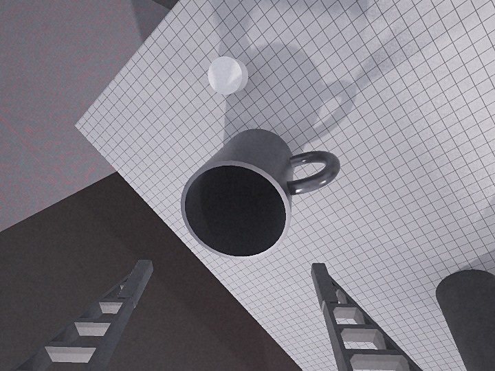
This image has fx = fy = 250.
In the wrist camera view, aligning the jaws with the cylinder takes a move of 1.0 cm left and 8.8 cm up.
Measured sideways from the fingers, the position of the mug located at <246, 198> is 0.5 cm right.
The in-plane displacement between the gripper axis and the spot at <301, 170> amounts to 5.9 cm right and 0.1 cm up.
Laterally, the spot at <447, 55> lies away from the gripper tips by 15.9 cm right.
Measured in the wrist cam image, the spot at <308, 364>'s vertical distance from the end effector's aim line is 28.7 cm down.
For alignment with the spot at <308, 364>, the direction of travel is right.
